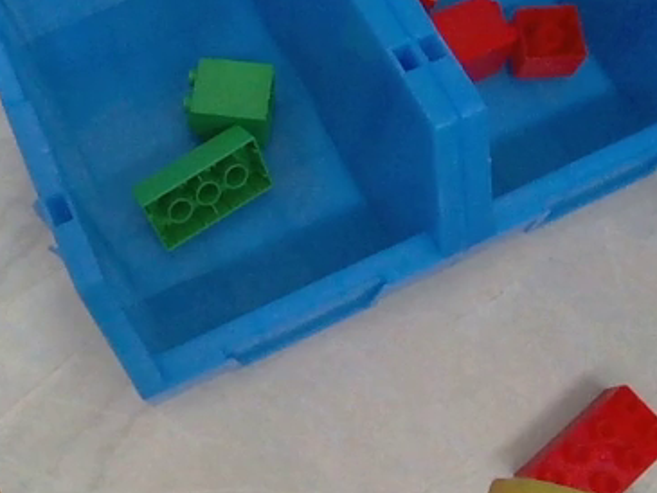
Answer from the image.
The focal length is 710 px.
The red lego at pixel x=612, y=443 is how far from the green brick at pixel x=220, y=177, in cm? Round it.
22 centimetres

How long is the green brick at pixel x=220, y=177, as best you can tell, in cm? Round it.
It measures roughly 6 centimetres.

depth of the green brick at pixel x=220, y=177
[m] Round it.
It's roughly 0.35 metres from the lens.

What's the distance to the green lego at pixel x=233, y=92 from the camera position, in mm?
352 millimetres.

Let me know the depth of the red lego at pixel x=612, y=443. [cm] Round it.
Looks like 31 centimetres.

